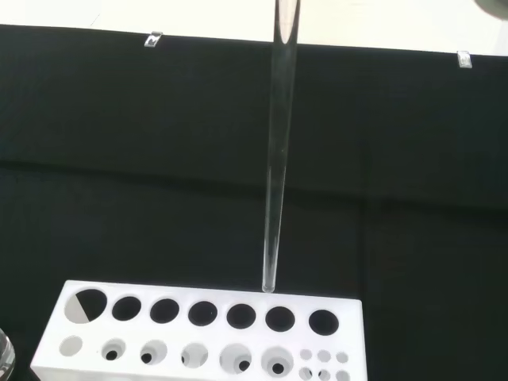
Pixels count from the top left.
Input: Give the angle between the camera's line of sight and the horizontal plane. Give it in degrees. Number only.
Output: 46
